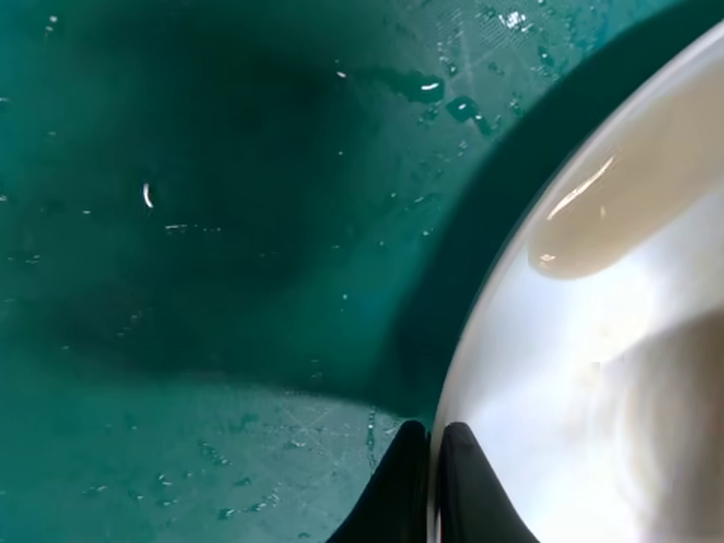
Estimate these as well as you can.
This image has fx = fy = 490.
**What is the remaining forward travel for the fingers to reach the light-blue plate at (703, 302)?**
That'd be 2 cm.

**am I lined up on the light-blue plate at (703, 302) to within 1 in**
No

